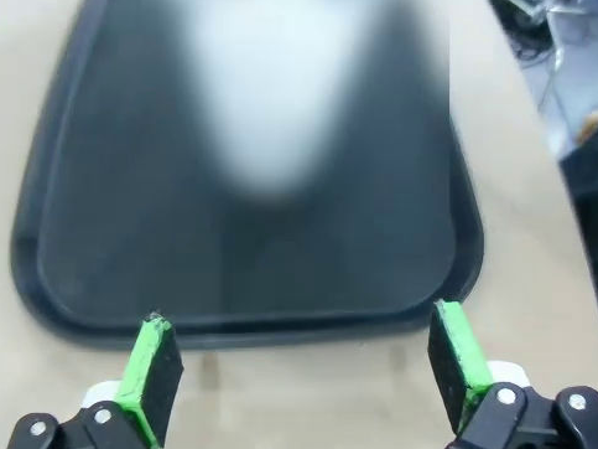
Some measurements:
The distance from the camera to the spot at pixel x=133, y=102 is 27 cm.
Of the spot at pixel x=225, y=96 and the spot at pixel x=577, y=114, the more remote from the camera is the spot at pixel x=577, y=114.
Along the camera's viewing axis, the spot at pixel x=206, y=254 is 23 cm out.
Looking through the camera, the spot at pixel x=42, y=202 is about 23 cm away.
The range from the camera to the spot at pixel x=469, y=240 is 24 cm.
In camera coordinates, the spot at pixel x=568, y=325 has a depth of 23 cm.
